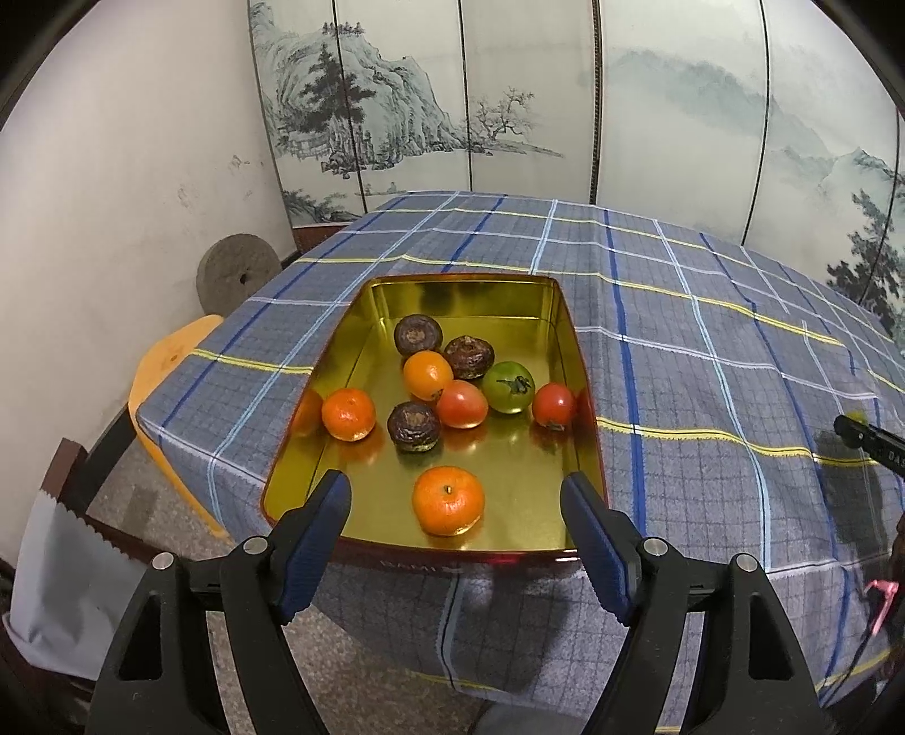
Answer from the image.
- Ignoring the half of the frame that the round stone disc at pixel (235, 275) is in, which half remains to look at, left or right?
- right
- Consider two statements: the round stone disc at pixel (235, 275) is to the right of the green tomato at pixel (508, 387), and the round stone disc at pixel (235, 275) is to the left of the green tomato at pixel (508, 387). Which statement fails, the first claim or the second claim?
- the first claim
- Rotate the picture 90 degrees clockwise: which edge, bottom or top, is the orange stool at pixel (170, 362) now closer to?
- top
- If someone pokes the right side of the green tomato at pixel (508, 387) from the camera's perspective, does it slide closer or farther with respect to the orange stool at pixel (170, 362)?
- closer
- For which would a laser rangefinder at the camera measure a longer light flight time: the green tomato at pixel (508, 387) or the orange stool at pixel (170, 362)?
- the orange stool
